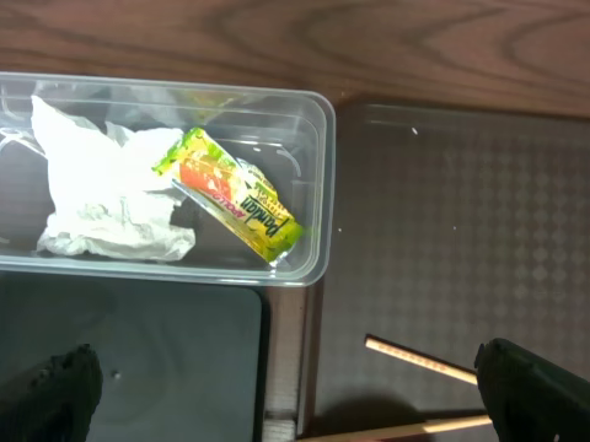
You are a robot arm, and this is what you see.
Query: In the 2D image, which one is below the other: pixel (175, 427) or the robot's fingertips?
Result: pixel (175, 427)
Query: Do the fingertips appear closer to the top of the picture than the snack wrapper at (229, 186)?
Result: no
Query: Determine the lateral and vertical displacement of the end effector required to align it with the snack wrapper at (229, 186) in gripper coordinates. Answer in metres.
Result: left 0.049 metres, down 0.053 metres
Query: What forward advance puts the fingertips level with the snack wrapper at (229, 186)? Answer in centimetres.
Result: 25.6 centimetres
